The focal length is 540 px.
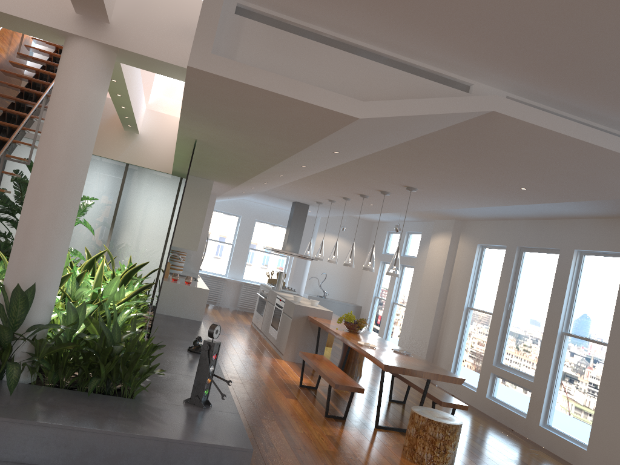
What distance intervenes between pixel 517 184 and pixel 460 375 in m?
4.46

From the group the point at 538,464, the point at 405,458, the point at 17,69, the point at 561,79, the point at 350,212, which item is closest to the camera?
the point at 561,79

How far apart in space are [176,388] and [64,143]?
189cm

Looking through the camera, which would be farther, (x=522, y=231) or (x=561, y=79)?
(x=522, y=231)

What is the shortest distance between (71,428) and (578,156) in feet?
11.1

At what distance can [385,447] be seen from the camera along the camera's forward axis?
4.88 meters

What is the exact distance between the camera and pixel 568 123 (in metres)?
3.05

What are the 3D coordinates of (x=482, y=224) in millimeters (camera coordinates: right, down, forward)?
(2701, -128, 8420)

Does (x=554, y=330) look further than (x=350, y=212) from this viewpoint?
No

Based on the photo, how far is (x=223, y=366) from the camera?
21.6 feet

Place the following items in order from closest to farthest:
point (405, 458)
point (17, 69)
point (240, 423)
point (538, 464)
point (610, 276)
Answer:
point (240, 423) → point (405, 458) → point (538, 464) → point (610, 276) → point (17, 69)

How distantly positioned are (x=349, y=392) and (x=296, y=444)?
2383 mm

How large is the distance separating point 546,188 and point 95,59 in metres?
3.58

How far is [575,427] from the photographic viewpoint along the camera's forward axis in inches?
233

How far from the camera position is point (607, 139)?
3.13 m

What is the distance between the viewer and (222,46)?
8.76 ft

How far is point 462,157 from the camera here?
4067 millimetres

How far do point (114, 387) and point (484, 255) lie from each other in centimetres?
632

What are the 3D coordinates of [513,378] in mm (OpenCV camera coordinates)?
(2627, 1885, 6923)

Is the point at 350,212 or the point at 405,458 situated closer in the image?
the point at 405,458

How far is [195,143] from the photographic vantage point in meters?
4.39

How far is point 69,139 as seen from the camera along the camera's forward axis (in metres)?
3.42

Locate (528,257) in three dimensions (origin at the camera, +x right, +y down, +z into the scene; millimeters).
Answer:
(2974, 342, 7317)
